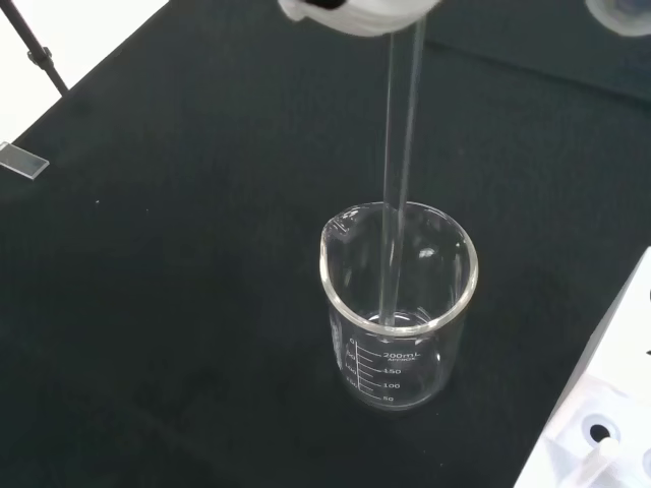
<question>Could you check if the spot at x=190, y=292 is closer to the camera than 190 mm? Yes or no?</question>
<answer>No</answer>
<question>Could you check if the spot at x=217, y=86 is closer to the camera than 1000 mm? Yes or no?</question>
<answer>Yes</answer>
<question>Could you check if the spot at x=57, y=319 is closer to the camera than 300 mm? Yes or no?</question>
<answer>No</answer>
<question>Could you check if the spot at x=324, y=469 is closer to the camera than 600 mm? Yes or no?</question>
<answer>Yes</answer>
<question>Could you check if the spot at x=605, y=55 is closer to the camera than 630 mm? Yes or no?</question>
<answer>Yes</answer>
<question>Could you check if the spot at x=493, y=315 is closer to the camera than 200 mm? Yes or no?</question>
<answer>No</answer>
